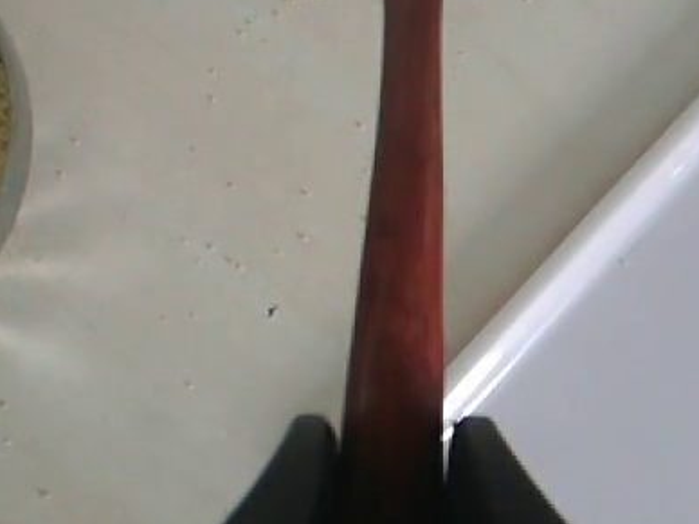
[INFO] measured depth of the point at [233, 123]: 31 centimetres
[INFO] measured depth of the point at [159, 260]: 30 centimetres
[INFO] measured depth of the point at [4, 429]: 29 centimetres
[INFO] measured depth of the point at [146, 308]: 30 centimetres
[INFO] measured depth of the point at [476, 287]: 31 centimetres
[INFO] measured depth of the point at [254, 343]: 30 centimetres
